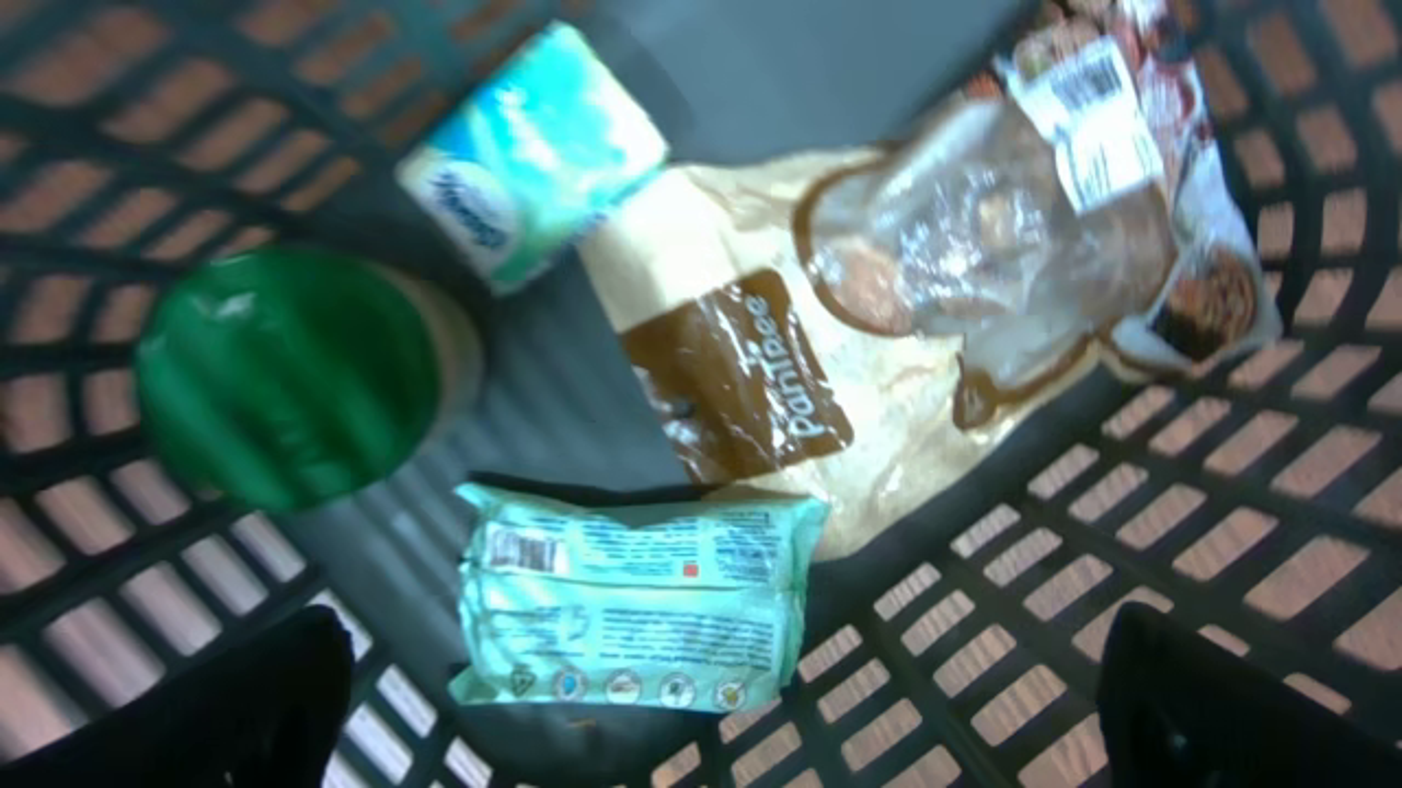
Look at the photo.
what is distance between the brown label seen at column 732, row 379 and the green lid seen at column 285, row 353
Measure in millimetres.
139 millimeters
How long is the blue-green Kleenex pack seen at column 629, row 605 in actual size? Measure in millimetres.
121 millimeters
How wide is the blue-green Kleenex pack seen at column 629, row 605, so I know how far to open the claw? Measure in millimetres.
69 millimeters
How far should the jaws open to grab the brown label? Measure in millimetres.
60 millimeters
